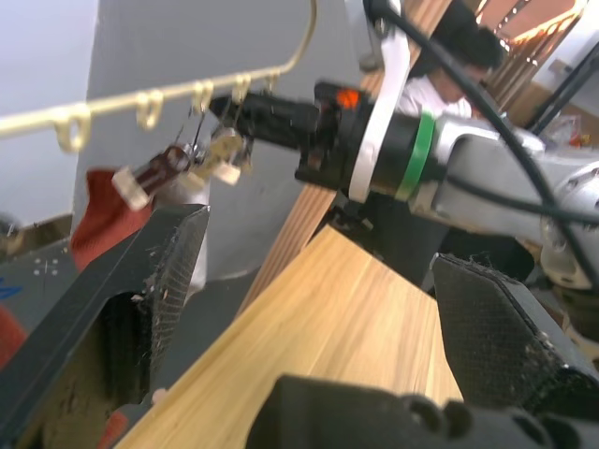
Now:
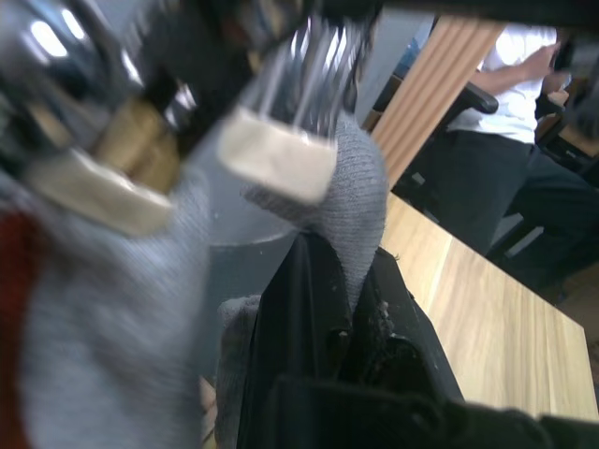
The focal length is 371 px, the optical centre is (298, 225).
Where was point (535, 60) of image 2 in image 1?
hidden
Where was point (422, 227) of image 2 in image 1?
[350, 250]
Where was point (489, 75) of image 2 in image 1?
hidden
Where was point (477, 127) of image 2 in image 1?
hidden
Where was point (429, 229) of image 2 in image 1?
[354, 252]
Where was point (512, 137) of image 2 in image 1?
hidden
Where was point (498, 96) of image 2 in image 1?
hidden
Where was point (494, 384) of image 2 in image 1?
[391, 348]
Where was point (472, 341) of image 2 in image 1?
[378, 322]
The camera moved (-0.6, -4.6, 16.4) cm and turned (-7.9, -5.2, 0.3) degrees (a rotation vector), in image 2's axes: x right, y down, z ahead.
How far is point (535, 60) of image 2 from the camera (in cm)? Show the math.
In image 1: hidden, so can't triangulate
Depth by eye ≈ 93.8 cm
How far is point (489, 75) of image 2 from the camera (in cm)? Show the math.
In image 1: hidden, so can't triangulate
Depth by eye ≈ 97.1 cm
